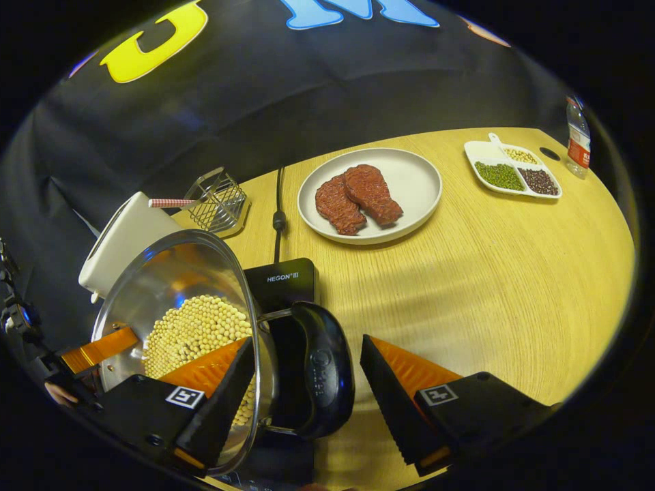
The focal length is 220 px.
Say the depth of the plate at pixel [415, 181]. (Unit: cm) 29.5 centimetres.
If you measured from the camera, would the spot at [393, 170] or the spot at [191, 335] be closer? The spot at [191, 335].
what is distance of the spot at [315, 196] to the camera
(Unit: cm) 31.9 centimetres.
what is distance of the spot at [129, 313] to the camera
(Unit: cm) 18.4 centimetres.
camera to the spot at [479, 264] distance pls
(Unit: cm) 19.8 centimetres.
